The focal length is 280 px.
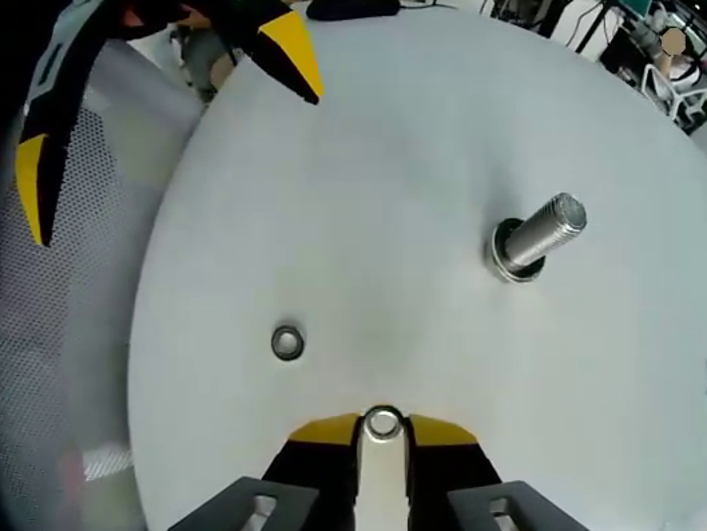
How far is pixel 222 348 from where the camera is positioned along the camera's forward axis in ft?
0.47

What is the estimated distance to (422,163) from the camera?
0.17 meters

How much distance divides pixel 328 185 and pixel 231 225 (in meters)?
0.06

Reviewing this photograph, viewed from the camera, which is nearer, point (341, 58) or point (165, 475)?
point (165, 475)

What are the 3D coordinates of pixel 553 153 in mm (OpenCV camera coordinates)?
(155, -94, 171)

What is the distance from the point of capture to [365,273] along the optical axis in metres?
0.15

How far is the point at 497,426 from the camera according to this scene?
122 mm

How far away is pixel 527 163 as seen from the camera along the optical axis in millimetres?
167

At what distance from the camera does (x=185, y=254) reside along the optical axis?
0.16 m

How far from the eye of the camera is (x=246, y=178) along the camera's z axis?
0.17m

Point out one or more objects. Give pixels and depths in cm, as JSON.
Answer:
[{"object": "small washer", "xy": [384, 423], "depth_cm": 11.6}, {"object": "bolt", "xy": [537, 238], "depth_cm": 10.6}]

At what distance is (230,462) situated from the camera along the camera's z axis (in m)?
0.12

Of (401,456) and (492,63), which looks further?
(492,63)

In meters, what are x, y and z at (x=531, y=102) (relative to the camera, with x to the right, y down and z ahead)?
(0.155, -0.153, 0.188)

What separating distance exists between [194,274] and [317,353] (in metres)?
0.09

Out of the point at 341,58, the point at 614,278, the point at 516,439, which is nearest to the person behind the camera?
the point at 516,439

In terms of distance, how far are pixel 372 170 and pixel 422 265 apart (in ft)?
0.22

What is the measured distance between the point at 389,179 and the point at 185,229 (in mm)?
137
